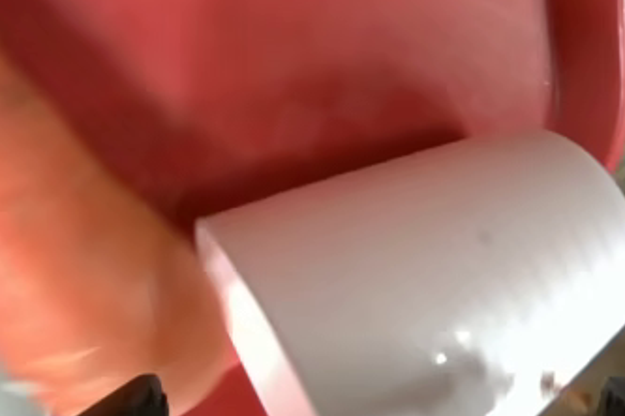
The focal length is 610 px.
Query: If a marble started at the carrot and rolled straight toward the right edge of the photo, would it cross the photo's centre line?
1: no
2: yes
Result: 2
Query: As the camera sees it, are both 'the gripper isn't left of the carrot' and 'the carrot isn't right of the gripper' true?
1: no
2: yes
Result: 2
